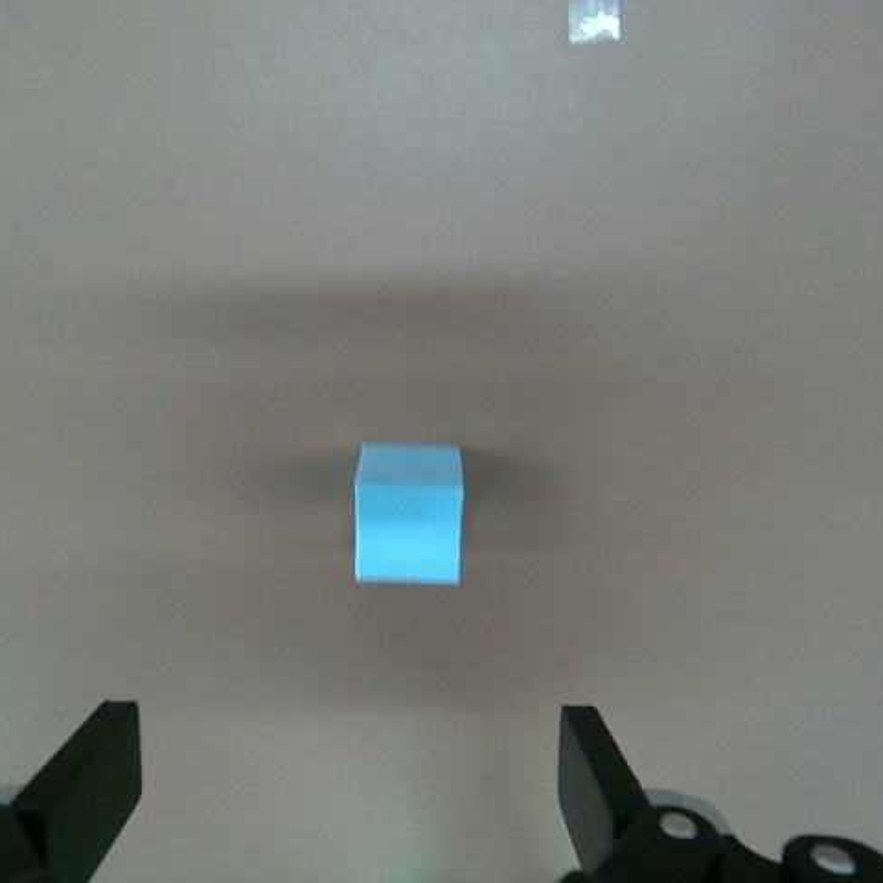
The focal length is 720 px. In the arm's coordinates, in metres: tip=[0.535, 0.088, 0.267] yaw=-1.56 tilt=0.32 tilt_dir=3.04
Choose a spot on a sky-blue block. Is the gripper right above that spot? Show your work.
Sky-blue block: at (411, 486)
Where the gripper would land: (395, 369)
Offset right in the picture ≈ 0.009 m
Offset up in the picture ≈ -0.049 m
Picture right, in the arm's axes = (cos(yaw), sin(yaw)) = (cos(-1.56), sin(-1.56)) = (0.011, -1.000)
Picture up, in the arm's axes = (-sin(yaw), cos(yaw)) = (1.000, 0.011)
Move = offset right × picture right + offset up × picture up = 0.009 × (0.011, -1.000) + (-0.049) × (1.000, 0.011) = (-0.049, -0.010) m
Target = tip + move = (0.535, 0.088) + (-0.049, -0.010) = (0.486, 0.078) m
Length of the move = √((-0.049)² + (-0.010)²) = 0.050 m
Lined up (within 0.02 m)? 0.050 ≥ 0.02, so no
